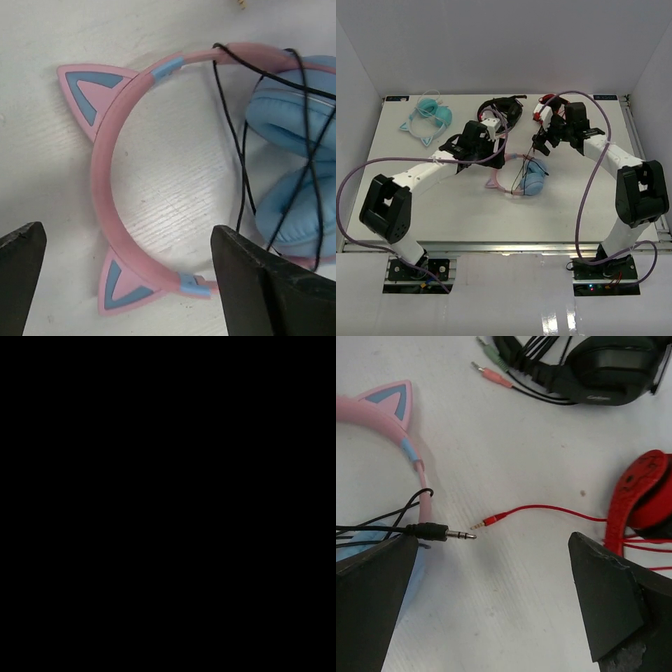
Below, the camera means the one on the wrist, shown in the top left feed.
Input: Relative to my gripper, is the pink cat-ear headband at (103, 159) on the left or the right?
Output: Confirmed: left.
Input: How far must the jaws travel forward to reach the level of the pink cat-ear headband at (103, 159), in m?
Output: That'd be 0.083 meters.
